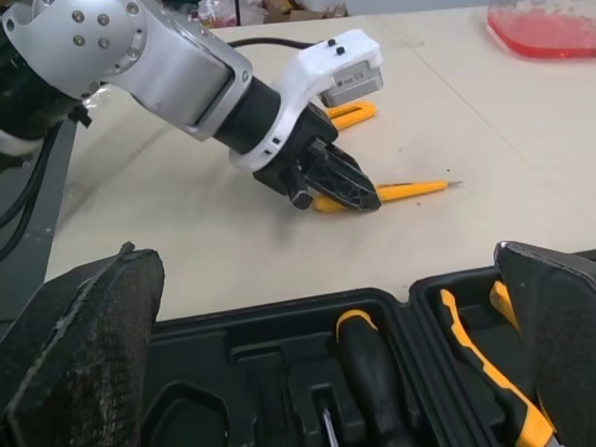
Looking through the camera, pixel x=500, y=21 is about 63.2 centimetres away.
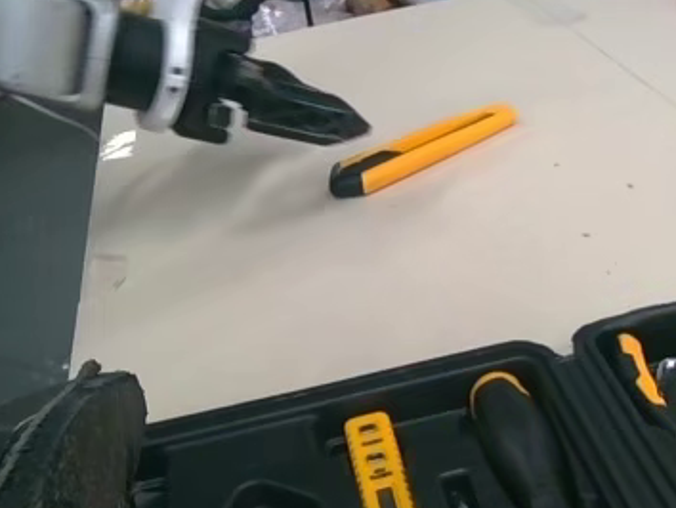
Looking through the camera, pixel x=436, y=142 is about 48.5 centimetres away.
